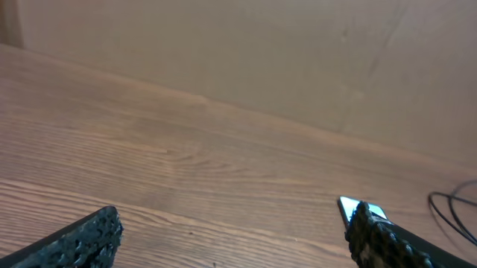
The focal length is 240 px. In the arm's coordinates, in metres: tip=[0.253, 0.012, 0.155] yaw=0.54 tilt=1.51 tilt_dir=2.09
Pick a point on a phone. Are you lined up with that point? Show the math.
Phone: at (348, 203)
Spot straight below the gripper: below the image
Gap right in the image ≈ 0.230 m
Gap up in the image ≈ 0.216 m
Image right, in the arm's axes = (cos(yaw), sin(yaw)) = (cos(0.54), sin(0.54)) = (0.858, 0.514)
Image up, in the arm's axes = (-sin(yaw), cos(yaw)) = (-0.514, 0.858)
Move = gap right * image right + gap up * image up = 0.230 * (0.858, 0.514) + 0.216 * (-0.514, 0.858) = (0.086, 0.304) m
Goal = tip + move = (0.253, 0.012) + (0.086, 0.304) = (0.339, 0.316) m
Distance to move = sqrt(0.086^2 + 0.304^2) = 0.316 m
Lined up (within 0.02 m)? 0.316 >= 0.02, so no
